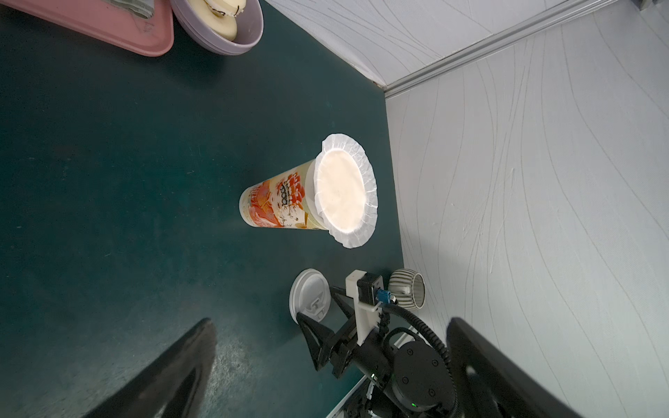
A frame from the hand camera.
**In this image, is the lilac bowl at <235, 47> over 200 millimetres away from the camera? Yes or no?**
Yes.

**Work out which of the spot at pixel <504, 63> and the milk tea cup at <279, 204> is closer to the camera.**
milk tea cup at <279, 204>

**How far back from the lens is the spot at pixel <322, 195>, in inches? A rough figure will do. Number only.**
9

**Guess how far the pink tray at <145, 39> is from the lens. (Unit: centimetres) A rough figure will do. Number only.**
27

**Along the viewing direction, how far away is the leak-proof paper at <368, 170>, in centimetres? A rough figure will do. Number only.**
28

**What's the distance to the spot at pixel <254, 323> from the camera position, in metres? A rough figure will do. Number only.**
0.34

